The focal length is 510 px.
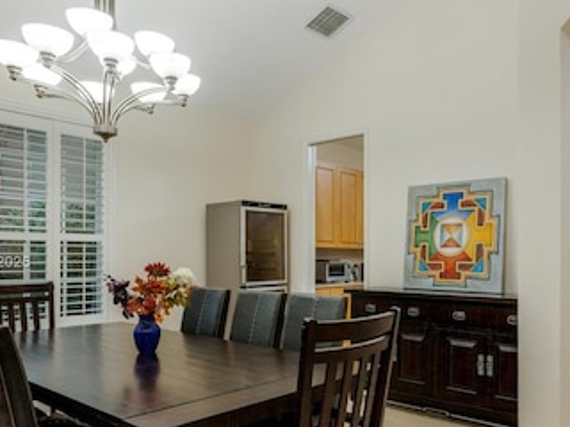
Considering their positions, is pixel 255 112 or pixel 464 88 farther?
pixel 255 112

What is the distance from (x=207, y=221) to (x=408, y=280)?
87.0 inches

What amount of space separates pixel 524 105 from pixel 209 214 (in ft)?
11.5

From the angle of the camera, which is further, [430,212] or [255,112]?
[255,112]

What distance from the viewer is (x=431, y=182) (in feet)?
13.4

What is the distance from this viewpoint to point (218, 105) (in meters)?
5.40

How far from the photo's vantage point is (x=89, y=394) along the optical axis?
190 cm

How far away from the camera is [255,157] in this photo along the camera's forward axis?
573 centimetres

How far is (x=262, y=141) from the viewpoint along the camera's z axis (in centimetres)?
565

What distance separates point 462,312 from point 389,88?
7.08 ft

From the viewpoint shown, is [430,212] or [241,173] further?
[241,173]

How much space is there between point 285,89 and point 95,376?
12.4ft

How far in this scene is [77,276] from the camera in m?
4.49

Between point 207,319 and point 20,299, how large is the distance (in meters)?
1.27

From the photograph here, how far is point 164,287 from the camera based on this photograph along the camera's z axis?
258 cm

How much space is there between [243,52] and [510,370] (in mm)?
3400

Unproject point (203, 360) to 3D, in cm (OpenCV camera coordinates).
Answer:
(-36, 69, 241)

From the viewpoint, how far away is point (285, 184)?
17.5ft

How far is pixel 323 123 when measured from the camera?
198 inches

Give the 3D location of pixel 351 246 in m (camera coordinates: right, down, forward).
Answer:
(0.83, 0.40, 6.08)

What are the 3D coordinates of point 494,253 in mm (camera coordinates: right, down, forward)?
(1572, 296, 3592)

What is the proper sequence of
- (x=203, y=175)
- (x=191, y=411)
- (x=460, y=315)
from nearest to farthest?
(x=191, y=411) < (x=460, y=315) < (x=203, y=175)

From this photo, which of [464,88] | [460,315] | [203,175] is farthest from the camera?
[203,175]
